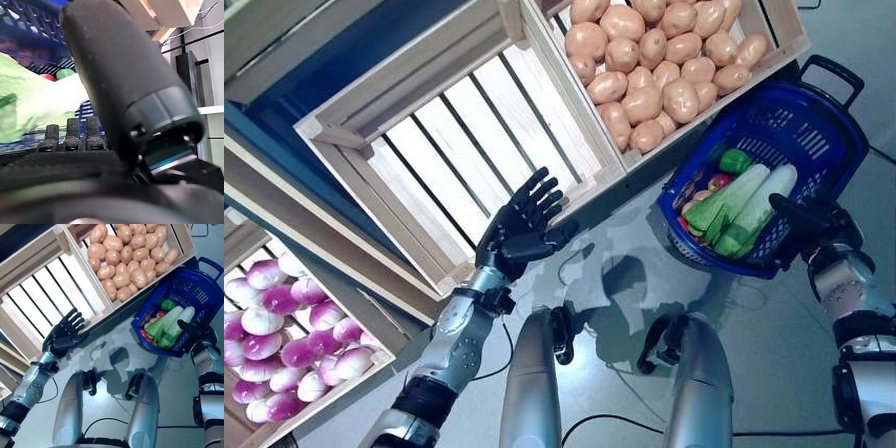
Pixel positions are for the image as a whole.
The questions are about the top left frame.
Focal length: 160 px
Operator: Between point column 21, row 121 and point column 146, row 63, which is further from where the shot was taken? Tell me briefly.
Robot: My answer is point column 21, row 121.
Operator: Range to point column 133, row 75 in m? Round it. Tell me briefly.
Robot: 0.06 metres.
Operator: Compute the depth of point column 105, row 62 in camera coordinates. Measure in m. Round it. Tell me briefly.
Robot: The depth is 0.06 metres.
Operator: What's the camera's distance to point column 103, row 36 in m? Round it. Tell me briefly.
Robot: The camera is 0.07 metres from point column 103, row 36.
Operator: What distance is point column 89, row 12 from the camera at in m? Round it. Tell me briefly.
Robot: Maybe 0.08 metres.
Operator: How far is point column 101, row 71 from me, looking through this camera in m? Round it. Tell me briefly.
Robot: It's roughly 0.07 metres from the lens.
